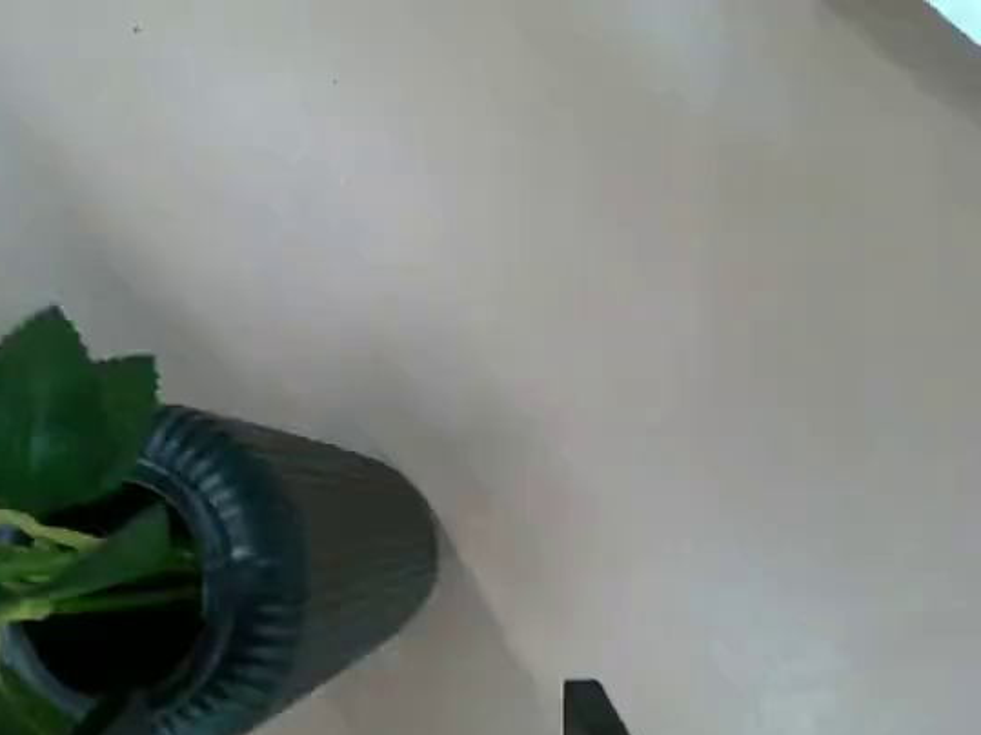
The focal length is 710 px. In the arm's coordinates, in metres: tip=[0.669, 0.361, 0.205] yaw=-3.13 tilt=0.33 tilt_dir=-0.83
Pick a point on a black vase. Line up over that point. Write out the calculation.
Black vase: at (312, 535)
Going straight down, the gripper lands at: (474, 602)
Error right in the image ~ -0.027 m
Error up in the image ~ 0.033 m
Image right, in the arm's axes = (cos(yaw), sin(yaw)) = (cos(-3.13), sin(-3.13)) = (-1.000, -0.012)
Image up, in the arm's axes = (-sin(yaw), cos(yaw)) = (0.012, -1.000)
Move = error right * image right + error up * image up = -0.027 * (-1.000, -0.012) + 0.033 * (0.012, -1.000) = (0.027, -0.033) m
Goal = tip + move = (0.669, 0.361) + (0.027, -0.033) = (0.696, 0.328) m
Length of the move = sqrt(0.027**2 + (-0.033)**2) = 0.043 m
Lined up to begin with (within 0.02 m)? 0.043 >= 0.02, so no
